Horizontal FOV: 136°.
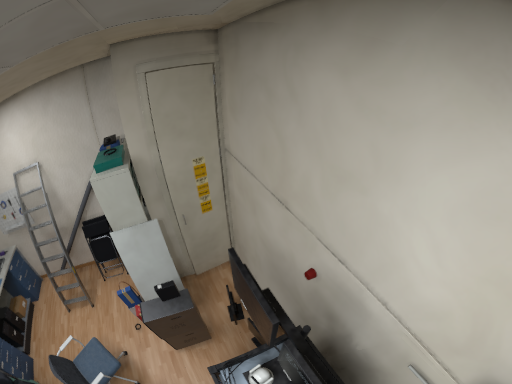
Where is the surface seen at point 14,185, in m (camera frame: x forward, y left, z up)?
(1.555, 3.189, 0.086)

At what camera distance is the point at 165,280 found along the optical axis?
2044 millimetres

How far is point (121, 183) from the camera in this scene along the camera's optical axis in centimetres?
154.9

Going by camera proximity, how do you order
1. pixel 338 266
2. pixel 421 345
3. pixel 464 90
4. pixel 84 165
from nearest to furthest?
pixel 464 90, pixel 421 345, pixel 338 266, pixel 84 165

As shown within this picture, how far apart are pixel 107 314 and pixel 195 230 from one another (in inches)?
69.86

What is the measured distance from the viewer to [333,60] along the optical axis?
64.6 centimetres

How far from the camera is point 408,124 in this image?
0.487 m

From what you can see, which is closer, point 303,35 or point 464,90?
point 464,90

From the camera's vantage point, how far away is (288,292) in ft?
5.311

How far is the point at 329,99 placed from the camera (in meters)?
0.737

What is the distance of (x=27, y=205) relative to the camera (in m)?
1.769

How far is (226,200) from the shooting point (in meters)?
2.393

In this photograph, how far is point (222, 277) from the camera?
8.948 feet

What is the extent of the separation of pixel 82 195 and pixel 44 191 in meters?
0.558

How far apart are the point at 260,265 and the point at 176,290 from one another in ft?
2.891

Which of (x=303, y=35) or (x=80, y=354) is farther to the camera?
(x=80, y=354)

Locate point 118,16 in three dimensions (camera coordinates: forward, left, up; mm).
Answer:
(597, 615, 785)

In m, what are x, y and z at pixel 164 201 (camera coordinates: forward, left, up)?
(2.039, 0.919, -0.095)

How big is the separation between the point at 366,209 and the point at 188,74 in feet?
5.306

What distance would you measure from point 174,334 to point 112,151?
1782mm

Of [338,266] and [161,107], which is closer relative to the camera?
[338,266]

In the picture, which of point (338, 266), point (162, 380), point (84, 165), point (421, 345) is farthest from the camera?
point (84, 165)

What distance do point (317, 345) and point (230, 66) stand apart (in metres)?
2.272
